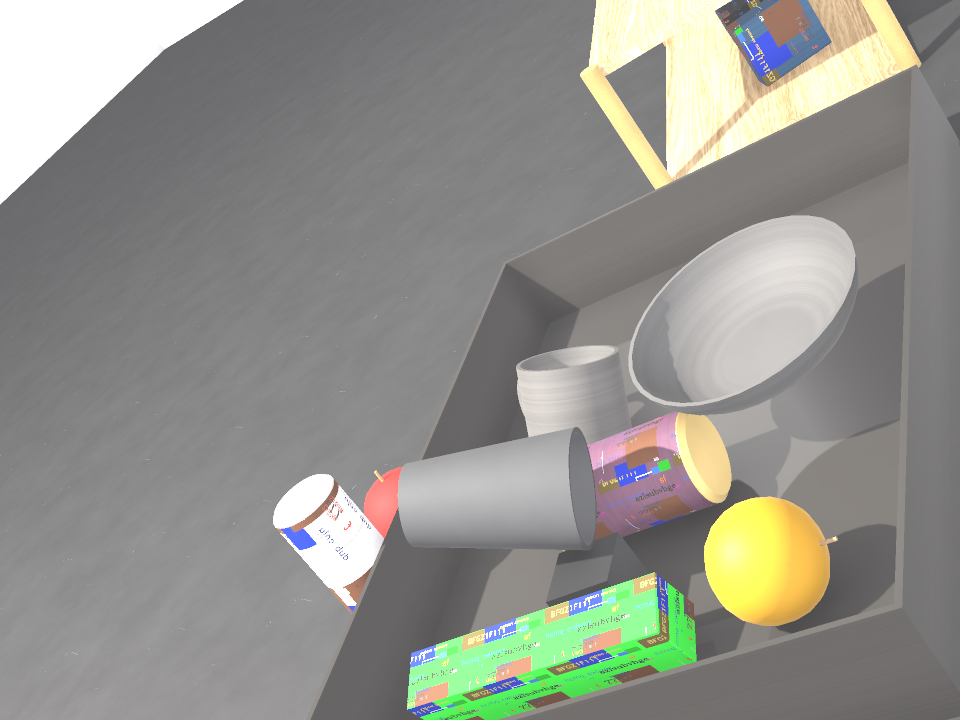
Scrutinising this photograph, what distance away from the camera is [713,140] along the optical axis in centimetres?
147.4

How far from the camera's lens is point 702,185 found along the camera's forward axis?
1271 millimetres

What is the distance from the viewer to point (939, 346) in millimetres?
921

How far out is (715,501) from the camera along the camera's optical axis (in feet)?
3.193

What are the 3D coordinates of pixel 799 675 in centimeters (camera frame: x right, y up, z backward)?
(15.7, -15.5, -74.1)

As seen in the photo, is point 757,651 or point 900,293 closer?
point 757,651

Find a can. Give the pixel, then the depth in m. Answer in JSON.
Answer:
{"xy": [658, 473], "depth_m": 0.967}

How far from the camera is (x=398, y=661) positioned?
1.030 metres

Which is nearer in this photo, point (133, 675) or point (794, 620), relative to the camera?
point (794, 620)

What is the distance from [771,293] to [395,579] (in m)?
0.328

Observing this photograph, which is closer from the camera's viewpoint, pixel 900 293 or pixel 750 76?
pixel 900 293

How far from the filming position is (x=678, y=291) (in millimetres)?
1056

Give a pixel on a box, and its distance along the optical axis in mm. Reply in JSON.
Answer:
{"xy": [778, 37], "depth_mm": 1482}

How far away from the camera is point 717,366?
1.021 metres

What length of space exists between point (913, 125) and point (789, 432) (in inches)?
10.03

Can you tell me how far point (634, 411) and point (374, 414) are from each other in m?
0.387

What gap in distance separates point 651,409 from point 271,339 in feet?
2.701

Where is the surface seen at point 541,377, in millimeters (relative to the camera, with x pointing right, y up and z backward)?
(43, -12, -1059)

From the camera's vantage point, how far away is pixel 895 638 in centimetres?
71.2
